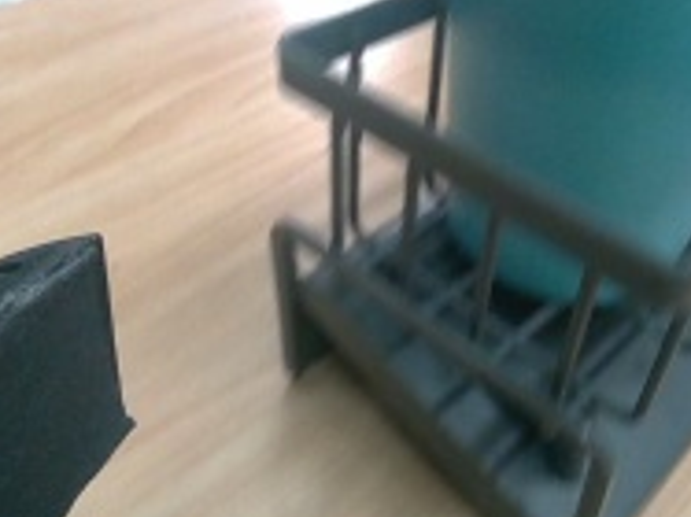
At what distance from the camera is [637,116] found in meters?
0.139

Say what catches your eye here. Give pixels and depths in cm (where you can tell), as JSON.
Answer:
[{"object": "teal cup", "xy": [666, 9], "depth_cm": 12.3}, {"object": "dark wire basket", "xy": [504, 360]}]

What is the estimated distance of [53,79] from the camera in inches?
13.51

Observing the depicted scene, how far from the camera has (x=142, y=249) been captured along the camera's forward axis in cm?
26.5

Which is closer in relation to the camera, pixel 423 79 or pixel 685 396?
pixel 685 396

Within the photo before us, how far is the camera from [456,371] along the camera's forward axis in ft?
0.607

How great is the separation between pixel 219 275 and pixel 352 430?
71 millimetres

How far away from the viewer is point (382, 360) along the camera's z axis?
0.604 feet

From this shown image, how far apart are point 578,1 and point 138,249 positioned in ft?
0.580

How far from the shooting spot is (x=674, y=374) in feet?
0.658

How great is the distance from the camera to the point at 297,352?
21.7 cm

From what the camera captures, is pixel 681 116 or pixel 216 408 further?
pixel 216 408

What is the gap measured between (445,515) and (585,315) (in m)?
0.085

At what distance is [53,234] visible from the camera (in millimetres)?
271

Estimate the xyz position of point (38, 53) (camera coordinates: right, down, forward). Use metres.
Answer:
(-0.132, -0.089, 0.358)

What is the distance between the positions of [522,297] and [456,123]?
0.046 m

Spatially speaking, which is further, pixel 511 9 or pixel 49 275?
pixel 511 9

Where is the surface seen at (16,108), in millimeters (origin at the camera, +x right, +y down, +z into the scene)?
(-128, -59, 326)
